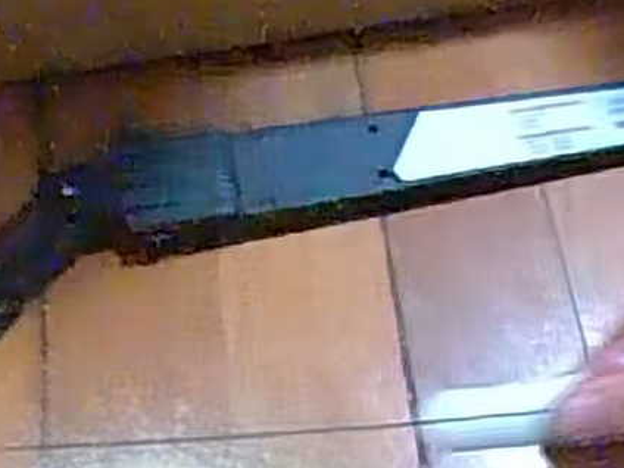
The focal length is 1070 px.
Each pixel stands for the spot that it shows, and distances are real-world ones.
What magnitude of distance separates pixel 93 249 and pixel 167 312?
50 mm

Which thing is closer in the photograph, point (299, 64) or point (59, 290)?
point (59, 290)

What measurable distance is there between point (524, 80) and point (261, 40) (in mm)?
156

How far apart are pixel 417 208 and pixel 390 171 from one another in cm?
2.8

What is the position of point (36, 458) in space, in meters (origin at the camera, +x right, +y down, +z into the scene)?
(-0.130, 0.105, 0.505)

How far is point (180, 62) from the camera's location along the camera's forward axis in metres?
0.599

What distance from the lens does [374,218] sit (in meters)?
0.572

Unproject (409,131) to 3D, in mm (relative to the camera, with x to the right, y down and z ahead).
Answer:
(53, -55, 571)

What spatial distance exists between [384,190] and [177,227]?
0.111 m

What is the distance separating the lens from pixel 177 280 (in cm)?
56.2

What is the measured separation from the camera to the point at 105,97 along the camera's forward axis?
1.963 feet

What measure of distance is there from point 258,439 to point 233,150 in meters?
0.154

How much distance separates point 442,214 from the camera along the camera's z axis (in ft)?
1.903

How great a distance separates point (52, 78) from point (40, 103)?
16 mm

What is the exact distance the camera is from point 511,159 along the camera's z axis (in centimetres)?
57.0

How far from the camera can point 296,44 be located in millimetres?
611

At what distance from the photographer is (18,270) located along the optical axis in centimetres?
54.7

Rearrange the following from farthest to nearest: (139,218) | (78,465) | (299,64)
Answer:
(299,64) → (139,218) → (78,465)

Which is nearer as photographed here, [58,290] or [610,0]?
[58,290]

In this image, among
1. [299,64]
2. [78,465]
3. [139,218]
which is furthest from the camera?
[299,64]

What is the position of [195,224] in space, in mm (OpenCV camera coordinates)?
(-62, -5, 562)

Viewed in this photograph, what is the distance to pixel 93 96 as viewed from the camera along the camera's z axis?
597mm
